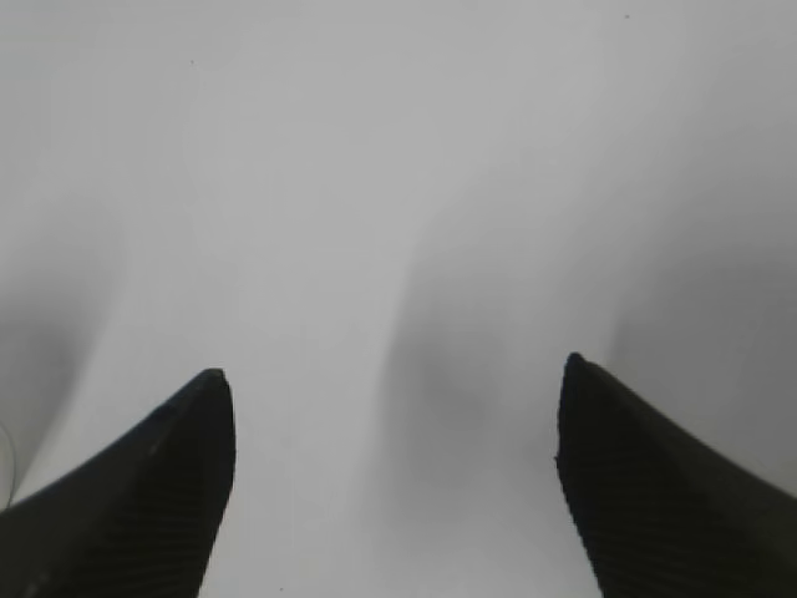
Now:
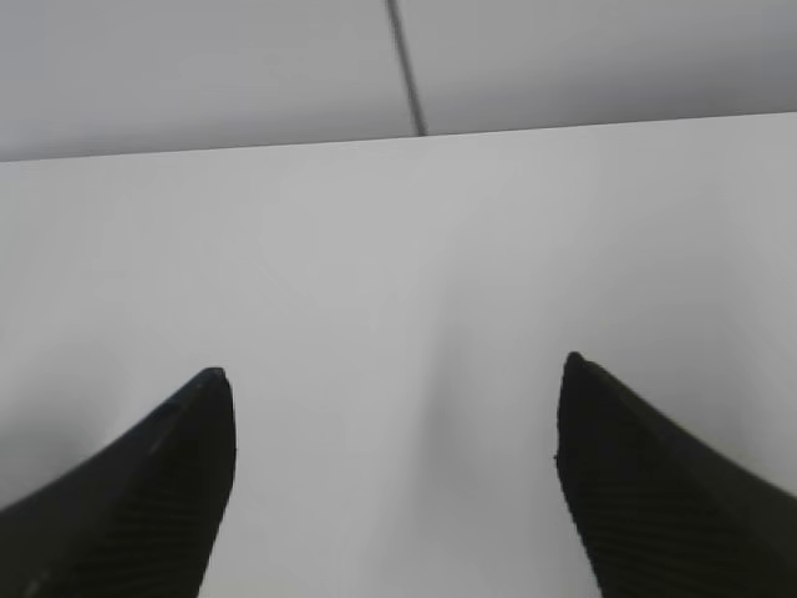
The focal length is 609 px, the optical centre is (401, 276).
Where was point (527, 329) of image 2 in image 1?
[688, 268]
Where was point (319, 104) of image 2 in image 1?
out of view
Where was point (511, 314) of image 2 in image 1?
[665, 243]
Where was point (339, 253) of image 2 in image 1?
[426, 135]
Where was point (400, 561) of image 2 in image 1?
[474, 571]
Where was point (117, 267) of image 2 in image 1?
[159, 137]
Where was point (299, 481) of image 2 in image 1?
[353, 440]
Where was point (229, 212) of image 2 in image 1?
[292, 71]
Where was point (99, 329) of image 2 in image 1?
[136, 214]
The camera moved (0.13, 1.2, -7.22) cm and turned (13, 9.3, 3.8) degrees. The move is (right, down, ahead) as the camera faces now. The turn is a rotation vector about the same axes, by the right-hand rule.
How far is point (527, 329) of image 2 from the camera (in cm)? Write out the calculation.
In image 1: (688, 268)
Lens distortion: small
Without the rotation = (688, 268) rotated by (-13, -9.3, -3.8) degrees = (582, 389)
Parallax in y = 389 - 329 = 60 px
Pixels from centre = 389 - 276 = 113 px
Depth = (focal length * move down - pixels from centre * move ahead) / parallax = (609 * 1.2 - 113 * (-7.22)) / 60 = (730.8 - (-815.86)) / 60 = 1546.66 / 60 = 25.8 cm
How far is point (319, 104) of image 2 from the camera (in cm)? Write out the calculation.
In image 1: out of view, so can't triangulate
Depth by eye ~ 36.8 cm
